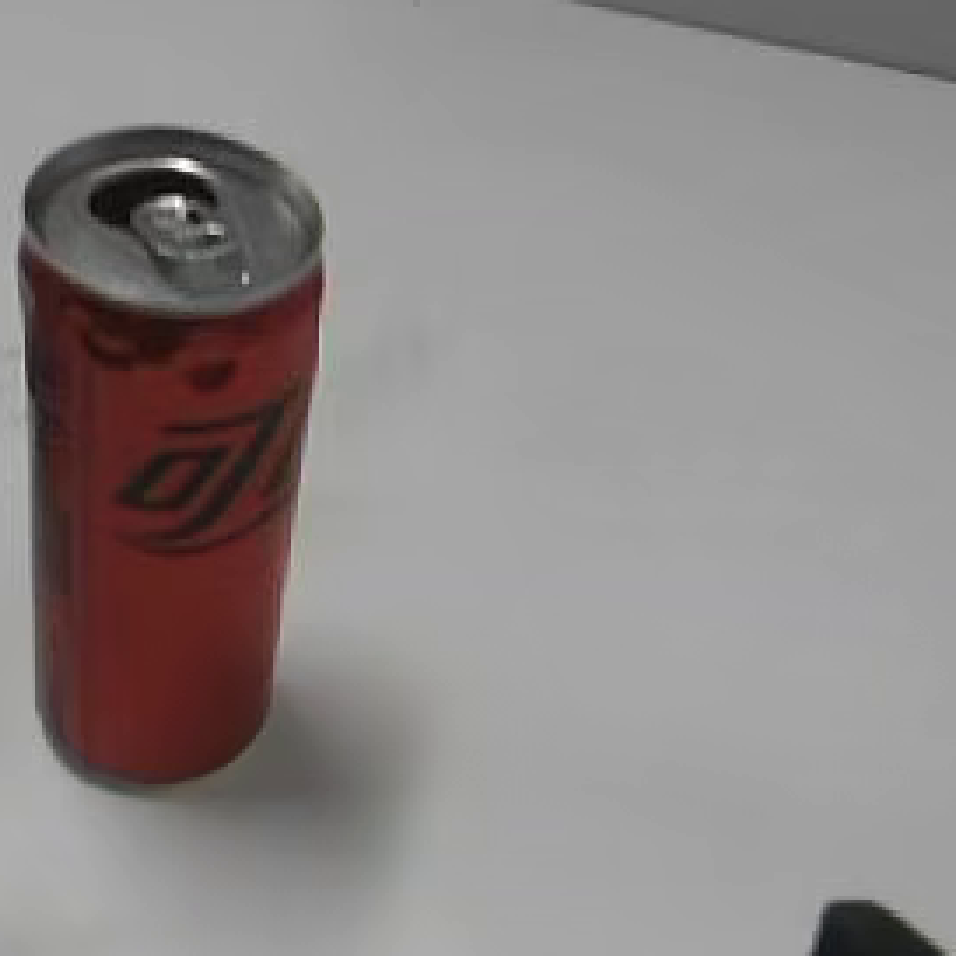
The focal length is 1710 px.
Q: For horizontal centring in the photo, must the can at 169,253 travel left or right?
a: right
b: left
A: a
Q: Is the can at 169,253 narrower than a width of 0.1 m?
a: Yes
b: No
A: a
